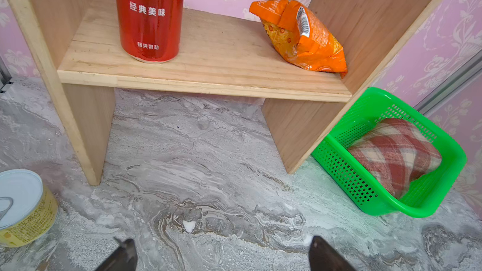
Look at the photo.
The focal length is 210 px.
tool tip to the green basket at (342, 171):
439mm
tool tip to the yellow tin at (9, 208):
303mm
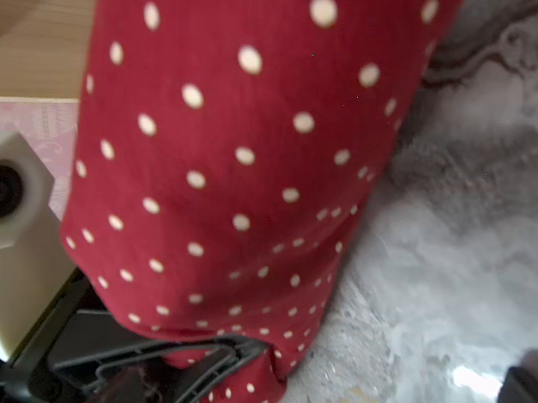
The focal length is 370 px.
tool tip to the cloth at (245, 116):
70mm
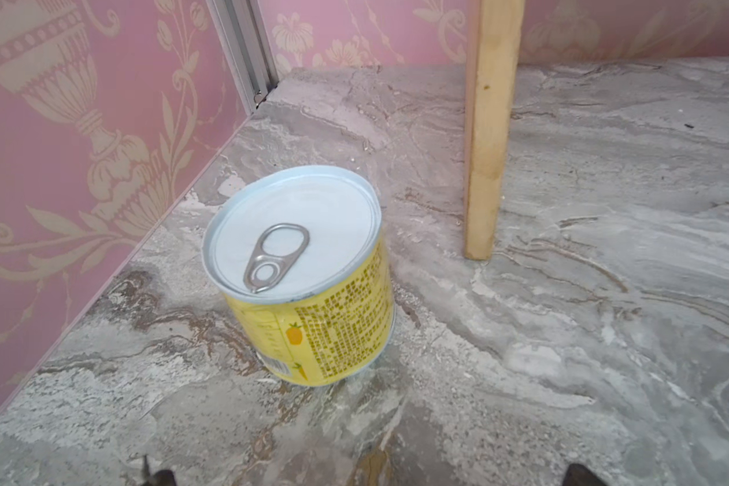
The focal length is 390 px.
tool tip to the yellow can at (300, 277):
71mm
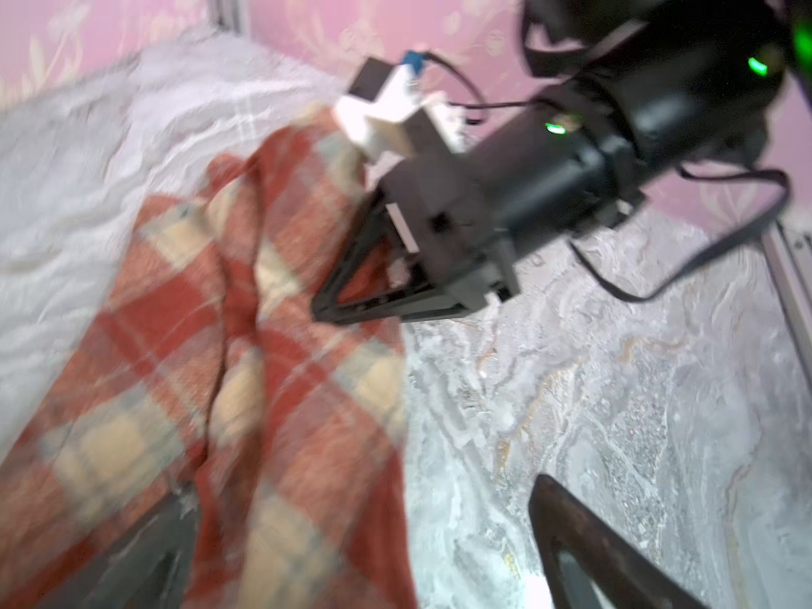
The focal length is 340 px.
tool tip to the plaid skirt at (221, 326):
163mm
